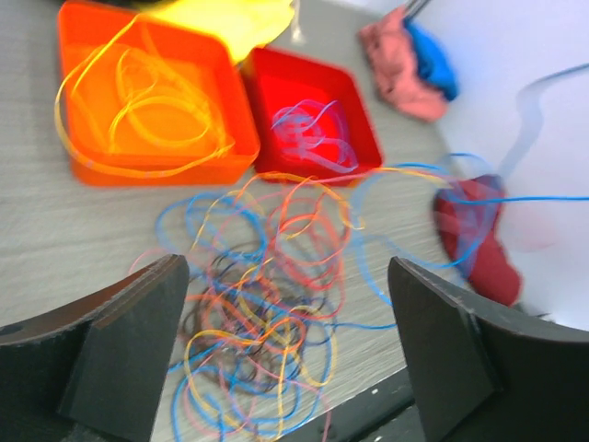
**Question:** Need the left-right offset of the orange tray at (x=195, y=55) wrt the fingertips. Give it in inches. Answer in a sentence.
**Answer:** Seen from the wrist camera, the orange tray is offset from the fingertips by 4.9 inches left.

**Question:** How far does the TCP still need to travel forward to reach the level of the orange tray (inches)? Answer in a sentence.
**Answer:** The orange tray lies ahead of the gripper tips, along the gripper axis, by 15.2 inches.

